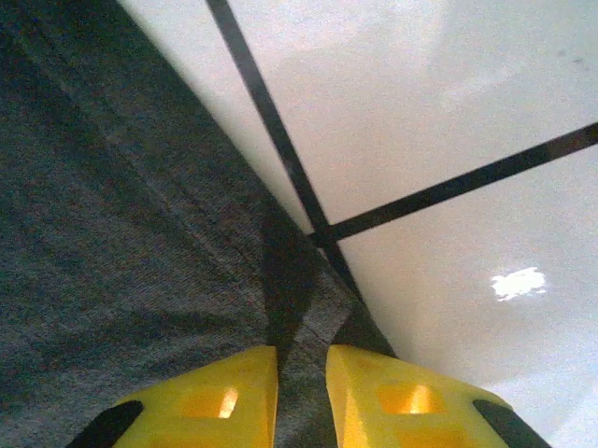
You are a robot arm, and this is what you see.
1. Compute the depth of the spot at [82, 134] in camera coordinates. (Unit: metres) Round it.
0.08 m
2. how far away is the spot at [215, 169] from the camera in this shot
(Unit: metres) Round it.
0.08 m
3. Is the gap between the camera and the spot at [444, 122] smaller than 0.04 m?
no
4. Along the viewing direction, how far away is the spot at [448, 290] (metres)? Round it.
0.08 m
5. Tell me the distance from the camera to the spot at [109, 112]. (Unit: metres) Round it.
0.08 m
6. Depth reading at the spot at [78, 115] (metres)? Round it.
0.08 m
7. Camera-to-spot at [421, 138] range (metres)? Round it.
0.07 m
